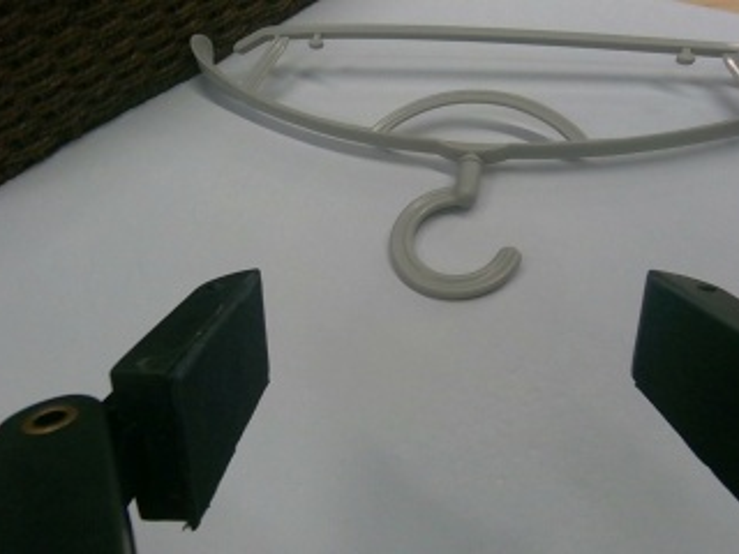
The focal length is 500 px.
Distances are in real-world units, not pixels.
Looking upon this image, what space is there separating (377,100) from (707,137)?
19.4 centimetres

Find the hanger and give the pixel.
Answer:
[516, 105]

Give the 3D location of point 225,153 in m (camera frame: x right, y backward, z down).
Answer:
(-0.088, -0.316, -0.076)

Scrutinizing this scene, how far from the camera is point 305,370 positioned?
21.7cm

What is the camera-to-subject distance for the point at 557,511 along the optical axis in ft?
0.554

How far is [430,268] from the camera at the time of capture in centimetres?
23.9

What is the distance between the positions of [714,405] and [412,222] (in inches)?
7.39

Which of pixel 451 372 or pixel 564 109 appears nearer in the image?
pixel 451 372

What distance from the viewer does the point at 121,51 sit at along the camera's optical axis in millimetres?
336

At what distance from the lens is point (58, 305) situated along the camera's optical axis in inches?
10.25

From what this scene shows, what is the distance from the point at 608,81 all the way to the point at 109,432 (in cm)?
33.5

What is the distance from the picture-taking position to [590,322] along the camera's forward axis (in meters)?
0.210

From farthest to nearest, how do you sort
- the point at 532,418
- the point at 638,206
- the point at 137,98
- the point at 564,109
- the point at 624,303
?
the point at 137,98, the point at 564,109, the point at 638,206, the point at 624,303, the point at 532,418

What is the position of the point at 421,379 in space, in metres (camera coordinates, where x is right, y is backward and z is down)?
(0.022, -0.206, 0.042)

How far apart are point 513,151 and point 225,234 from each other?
0.162 meters

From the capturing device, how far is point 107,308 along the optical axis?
0.835 ft

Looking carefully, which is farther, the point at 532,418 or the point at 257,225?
the point at 257,225

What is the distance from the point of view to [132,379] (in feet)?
0.220
